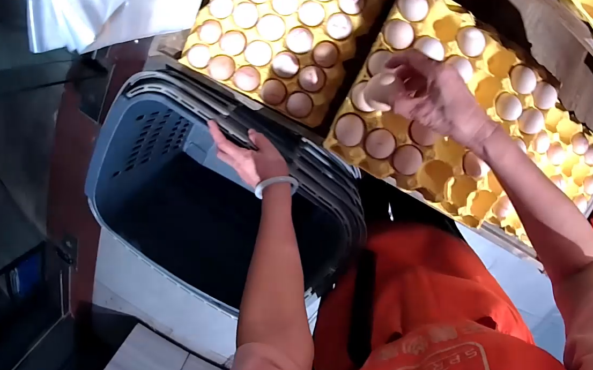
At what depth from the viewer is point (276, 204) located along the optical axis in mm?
466

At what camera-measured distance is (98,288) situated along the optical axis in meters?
1.835

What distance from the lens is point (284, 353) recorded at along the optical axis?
0.963ft

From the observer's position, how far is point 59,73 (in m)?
1.277

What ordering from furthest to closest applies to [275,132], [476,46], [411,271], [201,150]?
[201,150], [275,132], [411,271], [476,46]

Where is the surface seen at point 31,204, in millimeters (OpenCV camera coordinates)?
(-1778, 183, 1679)

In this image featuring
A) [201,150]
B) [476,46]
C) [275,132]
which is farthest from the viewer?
[201,150]

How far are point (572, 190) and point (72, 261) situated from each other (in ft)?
8.120

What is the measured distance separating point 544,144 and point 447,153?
258 millimetres

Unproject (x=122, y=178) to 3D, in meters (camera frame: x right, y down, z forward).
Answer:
(-0.401, -0.007, 0.686)

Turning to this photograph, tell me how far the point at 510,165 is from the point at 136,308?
2.128 metres

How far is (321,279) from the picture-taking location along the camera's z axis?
58.8 centimetres

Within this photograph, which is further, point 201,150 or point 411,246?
point 201,150

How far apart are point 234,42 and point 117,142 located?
0.967ft

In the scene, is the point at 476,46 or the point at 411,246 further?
the point at 411,246

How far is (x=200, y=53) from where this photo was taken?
532 mm

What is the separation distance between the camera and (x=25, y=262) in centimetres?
170.6

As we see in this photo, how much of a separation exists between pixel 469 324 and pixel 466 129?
0.188 metres

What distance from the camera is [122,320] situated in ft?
6.733

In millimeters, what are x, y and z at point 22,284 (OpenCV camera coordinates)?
(-2059, 818, 1755)

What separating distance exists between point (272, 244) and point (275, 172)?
0.134 metres

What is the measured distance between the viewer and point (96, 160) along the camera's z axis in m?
0.554

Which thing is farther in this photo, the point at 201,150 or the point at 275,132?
the point at 201,150
